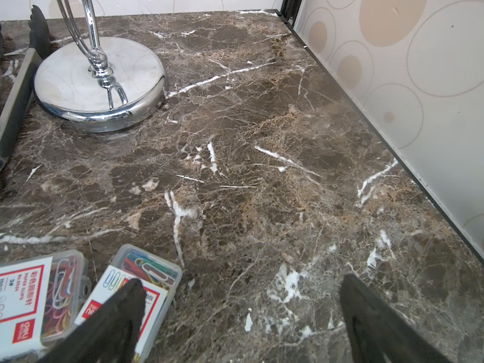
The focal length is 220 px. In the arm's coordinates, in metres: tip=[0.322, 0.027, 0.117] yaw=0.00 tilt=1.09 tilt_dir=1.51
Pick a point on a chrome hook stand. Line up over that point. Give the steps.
Chrome hook stand: at (69, 98)
Going straight down, the gripper lands at: (227, 310)
Offset right in the picture ≈ -0.183 m
Offset up in the picture ≈ 0.178 m
Picture right, in the arm's axes = (cos(yaw), sin(yaw)) = (cos(0.00), sin(0.00)) = (1.000, 0.000)
Picture up, in the arm's axes = (-sin(yaw), cos(yaw)) = (0.000, 1.000)
Move = offset right * picture right + offset up * picture up = -0.183 * (1.000, 0.000) + 0.178 * (0.000, 1.000) = (-0.183, 0.178) m
Goal = tip + move = (0.322, 0.027) + (-0.183, 0.178) = (0.139, 0.205) m
Distance to move = sqrt((-0.183)^2 + 0.178^2) = 0.255 m
Lined up already (within 0.02 m)? 0.255 >= 0.02, so no
